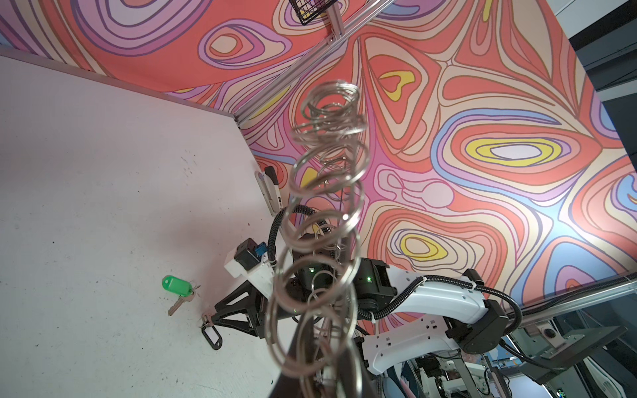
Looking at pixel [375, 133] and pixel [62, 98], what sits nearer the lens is pixel [62, 98].
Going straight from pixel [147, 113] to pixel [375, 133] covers 624 mm.
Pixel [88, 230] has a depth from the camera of 303 mm.
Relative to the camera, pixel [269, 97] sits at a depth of 829 mm.
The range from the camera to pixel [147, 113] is 481 mm.
